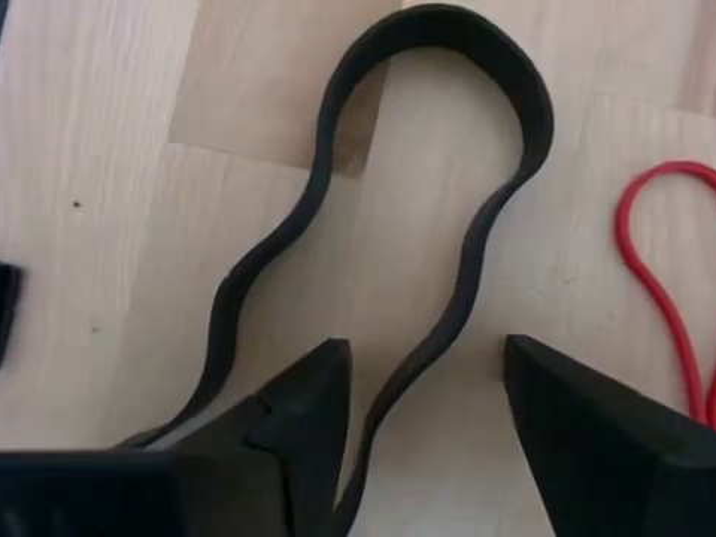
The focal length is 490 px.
I'm trying to figure out if the spot at pixel column 536, row 390 or the spot at pixel column 366, row 515 is closer to the camera. Which?
the spot at pixel column 536, row 390
The spot at pixel column 366, row 515 from the spot at pixel column 33, row 132, distance? Roughly is fine. Don't use digits.
eleven centimetres
How far does the spot at pixel column 657, row 352 sit from the spot at pixel column 140, row 369? Roughly is fine. Don't use digits.
twelve centimetres
